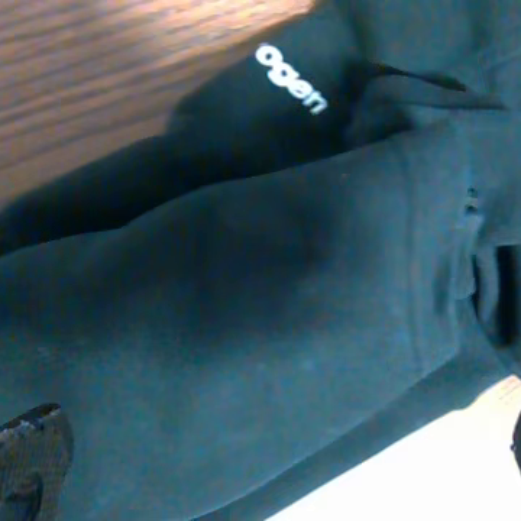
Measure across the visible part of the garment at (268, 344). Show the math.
Physical span ≈ 16.2 cm
Edges: (179, 107), (320, 483)
Span in the image = √((320 - 179)² + (483 - 107)²) = 402 px
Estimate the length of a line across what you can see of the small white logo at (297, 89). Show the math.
Physical span ≈ 3.3 cm
Edges: (259, 49), (319, 111)
Span in the image = √((319 - 259)² + (111 - 49)²) = 86 px
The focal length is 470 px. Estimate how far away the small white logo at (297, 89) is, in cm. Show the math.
Depth = focal length · physical span / span in the image = 470 · 3.3 / 86 = 18.0 cm
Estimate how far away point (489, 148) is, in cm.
18.0
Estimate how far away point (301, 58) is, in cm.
18.4
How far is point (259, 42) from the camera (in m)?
0.198
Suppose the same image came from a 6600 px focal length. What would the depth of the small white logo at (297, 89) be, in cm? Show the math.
Depth = focal length · physical span / span in the image = 6600 · 3.3 / 86 = 253.3 cm
